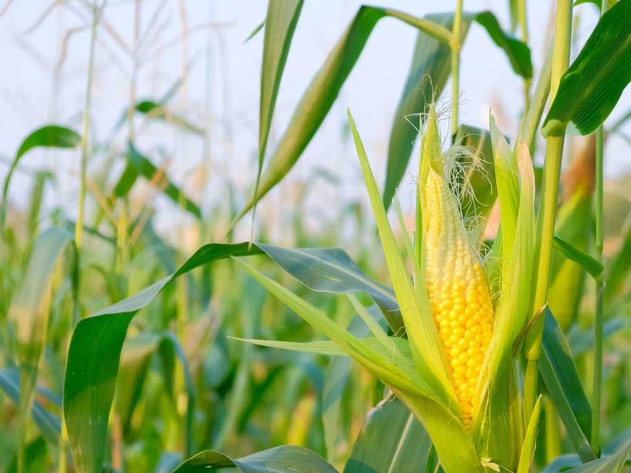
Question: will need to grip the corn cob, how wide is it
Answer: Roughly 3.9 centimeters

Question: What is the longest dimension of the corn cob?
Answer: Roughly 17.1 centimeters

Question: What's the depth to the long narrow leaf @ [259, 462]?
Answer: Roughly 70.9 centimeters

